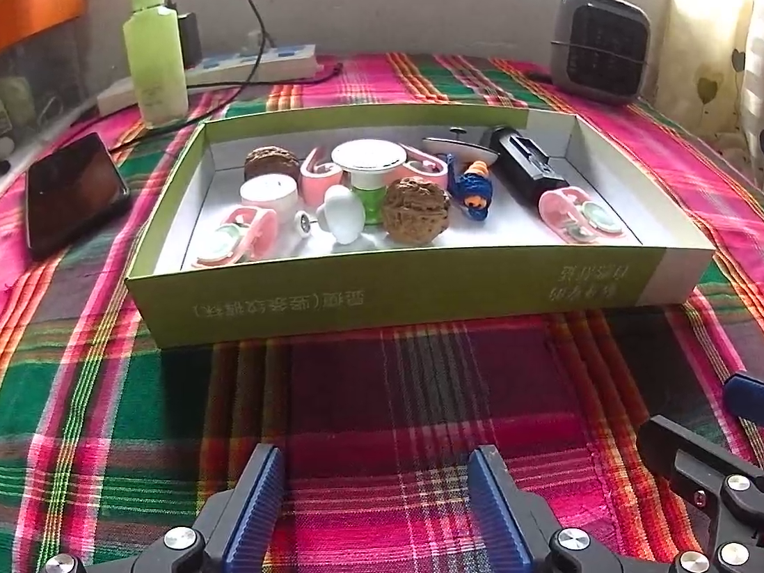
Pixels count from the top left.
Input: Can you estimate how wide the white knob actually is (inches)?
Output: 0.9
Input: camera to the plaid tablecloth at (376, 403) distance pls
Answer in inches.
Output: 5.5
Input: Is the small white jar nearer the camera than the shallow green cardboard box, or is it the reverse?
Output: shallow green cardboard box
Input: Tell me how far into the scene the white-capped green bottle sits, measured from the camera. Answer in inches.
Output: 6.9
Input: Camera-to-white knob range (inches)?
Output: 6.9
